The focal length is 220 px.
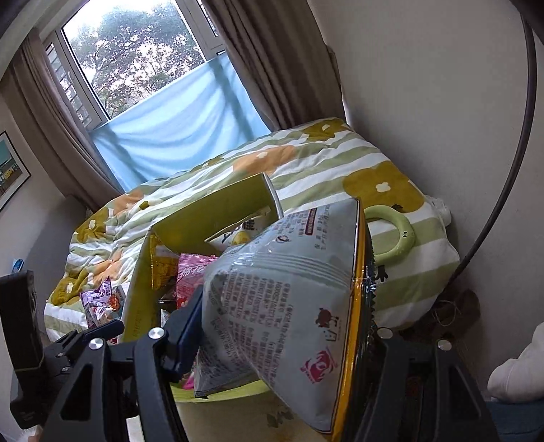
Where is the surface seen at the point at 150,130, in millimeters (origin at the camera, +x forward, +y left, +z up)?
(1379, 904, 698)

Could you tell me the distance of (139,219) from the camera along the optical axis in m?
1.089

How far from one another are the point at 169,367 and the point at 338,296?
7.2cm

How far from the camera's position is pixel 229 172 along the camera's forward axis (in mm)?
1054

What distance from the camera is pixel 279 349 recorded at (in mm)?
75

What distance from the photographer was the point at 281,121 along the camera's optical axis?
134.9 centimetres

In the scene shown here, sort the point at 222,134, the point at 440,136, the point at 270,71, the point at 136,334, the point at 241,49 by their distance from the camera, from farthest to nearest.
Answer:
the point at 222,134 → the point at 270,71 → the point at 241,49 → the point at 440,136 → the point at 136,334

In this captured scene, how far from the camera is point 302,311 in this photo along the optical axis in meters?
0.078

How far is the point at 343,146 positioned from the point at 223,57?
102.1cm

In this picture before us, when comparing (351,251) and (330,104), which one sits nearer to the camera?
(351,251)

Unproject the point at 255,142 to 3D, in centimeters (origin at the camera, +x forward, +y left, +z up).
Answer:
(130.4, 10.3, 48.8)

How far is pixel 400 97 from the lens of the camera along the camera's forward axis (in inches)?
26.33

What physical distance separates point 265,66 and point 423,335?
4.888 feet

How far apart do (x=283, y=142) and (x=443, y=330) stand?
1.157 meters

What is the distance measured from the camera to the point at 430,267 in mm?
461

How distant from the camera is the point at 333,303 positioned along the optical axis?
3.08 inches

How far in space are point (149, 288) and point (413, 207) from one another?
0.715 metres

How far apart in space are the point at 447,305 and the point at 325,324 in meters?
0.738

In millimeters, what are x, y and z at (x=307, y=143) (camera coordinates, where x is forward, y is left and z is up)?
(1012, -172, 374)

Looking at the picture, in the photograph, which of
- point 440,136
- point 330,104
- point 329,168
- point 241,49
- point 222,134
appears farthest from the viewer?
point 222,134

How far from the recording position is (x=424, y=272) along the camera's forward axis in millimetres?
463

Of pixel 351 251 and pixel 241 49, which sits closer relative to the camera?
pixel 351 251

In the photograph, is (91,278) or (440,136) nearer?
(440,136)
